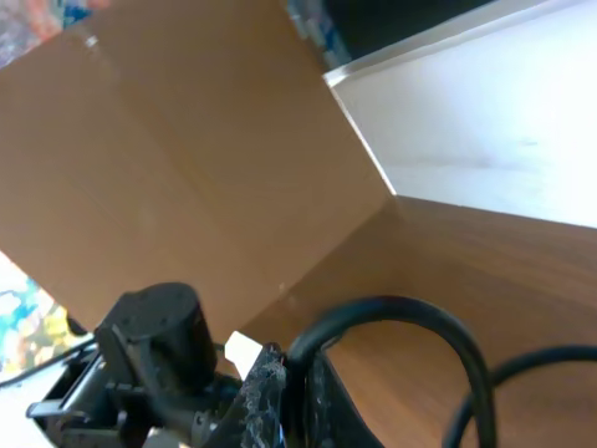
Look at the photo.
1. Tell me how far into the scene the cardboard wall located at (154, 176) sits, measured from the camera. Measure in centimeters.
92.3
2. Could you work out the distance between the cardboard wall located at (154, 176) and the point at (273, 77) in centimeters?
37.1
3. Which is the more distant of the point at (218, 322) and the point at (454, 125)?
point at (218, 322)
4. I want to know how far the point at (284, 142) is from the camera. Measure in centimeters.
103.0
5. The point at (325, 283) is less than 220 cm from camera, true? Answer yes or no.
Yes.
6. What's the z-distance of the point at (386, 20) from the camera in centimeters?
84.0
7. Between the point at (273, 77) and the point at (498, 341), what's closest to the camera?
point at (498, 341)
